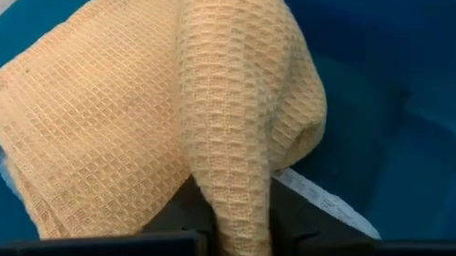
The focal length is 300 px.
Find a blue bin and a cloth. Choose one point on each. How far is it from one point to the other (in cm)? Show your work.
Blue bin: at (402, 34), depth ≈ 13.1 cm
Cloth: at (135, 91), depth ≈ 13.2 cm
Offset across the image ≈ 12.0 cm
Depth offset = 13.2 − 13.1 = 0.1 cm
Straight-line distance = √(offset across the image² + depth offset²) = √(12.0² + 0.1²) = 12.0 cm
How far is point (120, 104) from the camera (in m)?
0.129
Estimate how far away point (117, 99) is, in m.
0.130
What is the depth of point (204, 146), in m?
0.077
